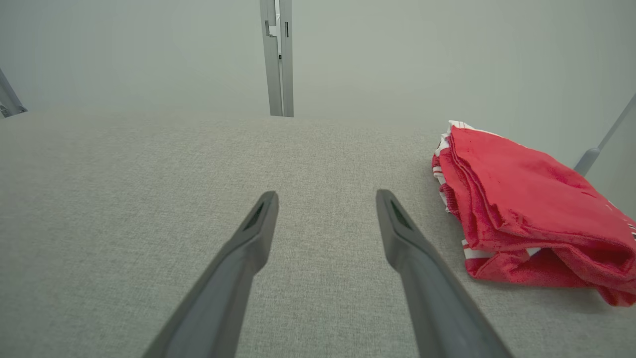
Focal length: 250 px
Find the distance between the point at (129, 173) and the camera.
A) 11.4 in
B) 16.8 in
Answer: A
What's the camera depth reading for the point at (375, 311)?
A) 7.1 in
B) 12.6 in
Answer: A
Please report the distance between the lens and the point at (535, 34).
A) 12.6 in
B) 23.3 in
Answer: B
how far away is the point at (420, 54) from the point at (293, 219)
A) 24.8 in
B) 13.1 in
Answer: A
